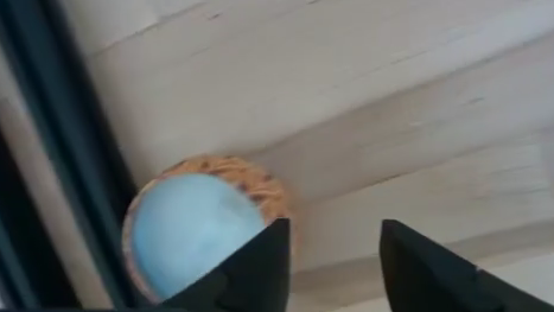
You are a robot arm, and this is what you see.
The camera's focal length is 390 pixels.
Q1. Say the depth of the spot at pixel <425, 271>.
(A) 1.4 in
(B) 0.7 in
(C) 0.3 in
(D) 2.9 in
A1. (D)

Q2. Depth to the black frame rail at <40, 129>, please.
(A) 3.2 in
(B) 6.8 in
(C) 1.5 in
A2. (B)

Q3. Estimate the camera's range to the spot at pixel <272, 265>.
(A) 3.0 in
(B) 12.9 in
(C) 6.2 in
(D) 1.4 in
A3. (A)

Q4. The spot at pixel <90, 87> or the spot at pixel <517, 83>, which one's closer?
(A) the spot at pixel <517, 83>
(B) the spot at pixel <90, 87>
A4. (A)

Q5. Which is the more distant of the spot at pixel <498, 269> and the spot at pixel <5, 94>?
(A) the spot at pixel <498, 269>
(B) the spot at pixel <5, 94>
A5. (B)

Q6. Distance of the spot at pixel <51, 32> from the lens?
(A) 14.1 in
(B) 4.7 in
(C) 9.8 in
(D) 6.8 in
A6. (D)

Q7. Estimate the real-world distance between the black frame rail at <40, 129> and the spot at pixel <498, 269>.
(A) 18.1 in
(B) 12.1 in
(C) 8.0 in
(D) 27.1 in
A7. (C)

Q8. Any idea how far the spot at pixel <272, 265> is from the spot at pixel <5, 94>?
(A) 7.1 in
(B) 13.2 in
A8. (A)

